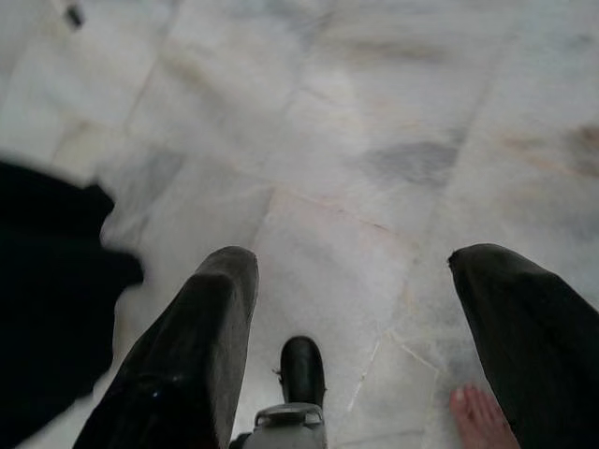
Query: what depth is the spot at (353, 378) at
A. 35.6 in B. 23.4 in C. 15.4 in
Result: B
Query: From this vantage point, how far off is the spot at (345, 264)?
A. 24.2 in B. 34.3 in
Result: A
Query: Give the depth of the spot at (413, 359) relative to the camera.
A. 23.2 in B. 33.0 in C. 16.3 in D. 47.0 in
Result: A
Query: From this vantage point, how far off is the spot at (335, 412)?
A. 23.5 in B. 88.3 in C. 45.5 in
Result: A
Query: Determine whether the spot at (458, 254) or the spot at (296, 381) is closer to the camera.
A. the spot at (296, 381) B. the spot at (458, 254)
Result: B
